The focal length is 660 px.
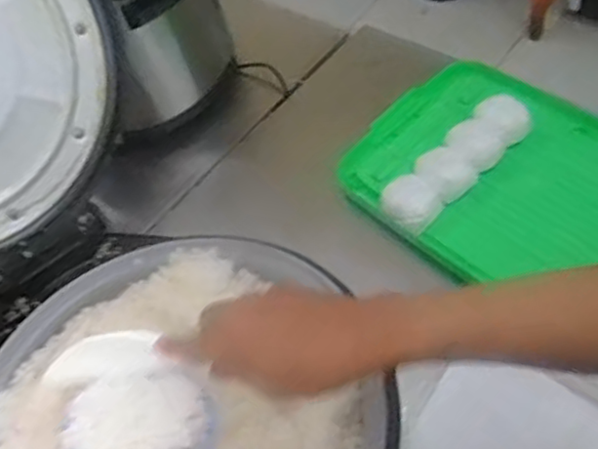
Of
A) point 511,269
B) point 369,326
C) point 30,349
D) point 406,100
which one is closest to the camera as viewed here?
point 369,326

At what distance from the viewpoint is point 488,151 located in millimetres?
1062

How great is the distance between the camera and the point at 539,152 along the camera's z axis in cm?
106.9

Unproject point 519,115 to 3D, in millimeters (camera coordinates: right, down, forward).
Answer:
(373, -184, 1091)

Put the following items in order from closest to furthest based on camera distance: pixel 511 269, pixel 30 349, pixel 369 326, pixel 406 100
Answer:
pixel 369 326 < pixel 30 349 < pixel 511 269 < pixel 406 100

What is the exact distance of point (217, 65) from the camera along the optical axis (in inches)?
50.02

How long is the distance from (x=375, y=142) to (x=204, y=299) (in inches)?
22.38

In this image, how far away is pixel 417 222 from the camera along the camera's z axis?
1005mm

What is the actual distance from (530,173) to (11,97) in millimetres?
771

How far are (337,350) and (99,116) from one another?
37.4 cm

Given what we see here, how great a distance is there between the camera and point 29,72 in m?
0.632

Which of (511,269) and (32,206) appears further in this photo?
(511,269)

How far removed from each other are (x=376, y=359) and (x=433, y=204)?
61.5cm

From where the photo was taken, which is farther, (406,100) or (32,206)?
(406,100)

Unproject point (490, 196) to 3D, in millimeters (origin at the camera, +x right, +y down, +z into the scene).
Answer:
(308, -45, 1040)

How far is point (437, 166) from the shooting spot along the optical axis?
3.419 ft

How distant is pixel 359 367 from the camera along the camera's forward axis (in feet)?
1.408

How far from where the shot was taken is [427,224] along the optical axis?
0.992 meters

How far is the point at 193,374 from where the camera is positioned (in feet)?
1.574

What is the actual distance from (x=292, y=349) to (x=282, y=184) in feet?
2.811

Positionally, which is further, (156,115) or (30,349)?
(156,115)

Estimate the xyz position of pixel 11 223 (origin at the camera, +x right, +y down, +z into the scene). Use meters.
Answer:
(-0.271, -0.001, 0.647)

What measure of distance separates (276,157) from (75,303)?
665 mm
